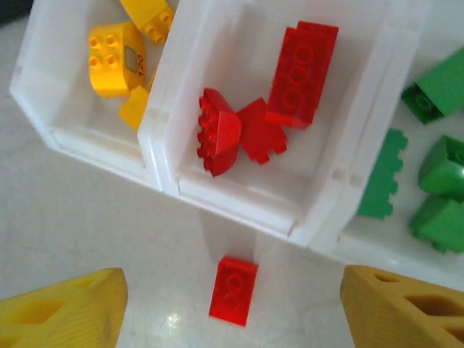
Operator: If a finger tracing straight across the picture must touch the red lego at [230, 301] before the green lego at [436, 97], does it start from the left or right?
Robot: left
Operator: Numbering the items starting from the image's left edge, which gets number 1, the red lego at [230, 301] or the green lego at [436, 97]?
Robot: the red lego
